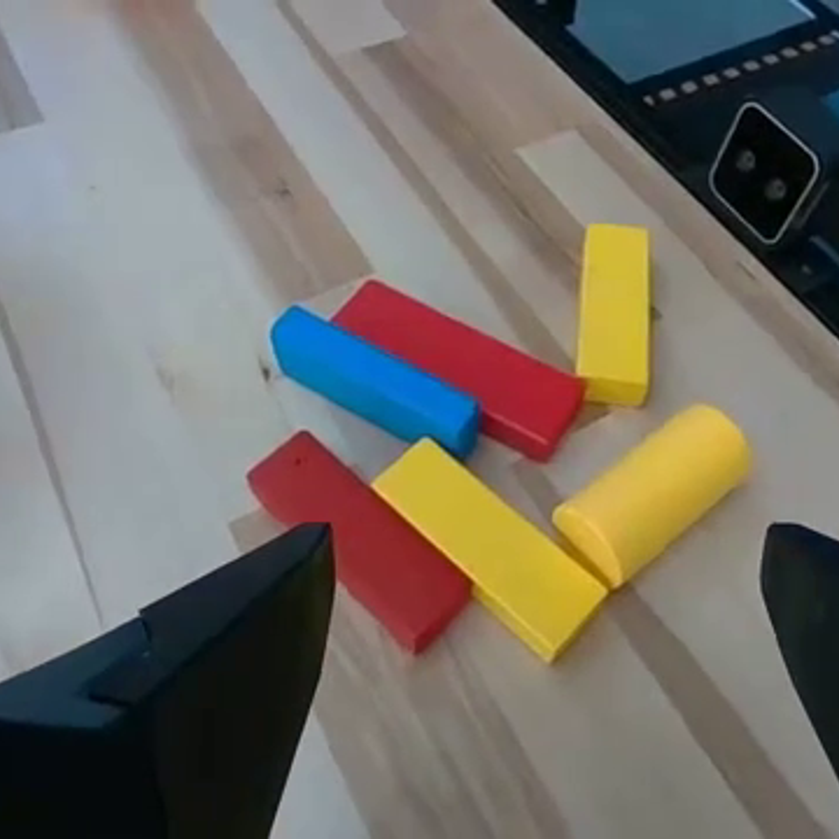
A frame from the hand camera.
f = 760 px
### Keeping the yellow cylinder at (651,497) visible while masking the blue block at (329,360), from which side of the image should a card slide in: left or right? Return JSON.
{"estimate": "left"}

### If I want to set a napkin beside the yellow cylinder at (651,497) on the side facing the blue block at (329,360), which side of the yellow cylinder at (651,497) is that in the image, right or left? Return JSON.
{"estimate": "left"}

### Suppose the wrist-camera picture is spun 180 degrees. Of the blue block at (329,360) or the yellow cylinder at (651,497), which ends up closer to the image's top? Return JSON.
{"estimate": "the yellow cylinder"}

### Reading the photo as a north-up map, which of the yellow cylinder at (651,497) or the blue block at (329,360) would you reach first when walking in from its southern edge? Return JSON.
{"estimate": "the yellow cylinder"}

